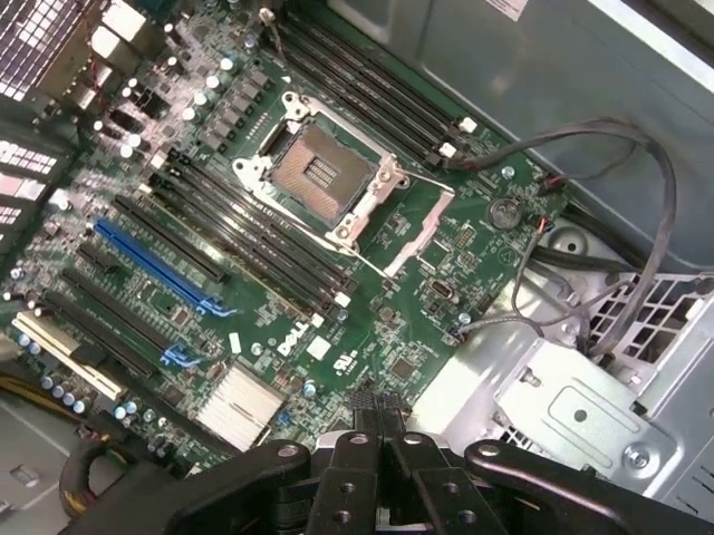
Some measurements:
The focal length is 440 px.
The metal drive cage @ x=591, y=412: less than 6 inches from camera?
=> No
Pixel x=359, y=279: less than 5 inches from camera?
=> No
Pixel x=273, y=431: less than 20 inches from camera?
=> Yes
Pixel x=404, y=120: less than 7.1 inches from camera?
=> No
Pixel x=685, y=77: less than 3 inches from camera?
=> No
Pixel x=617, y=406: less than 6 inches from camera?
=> No
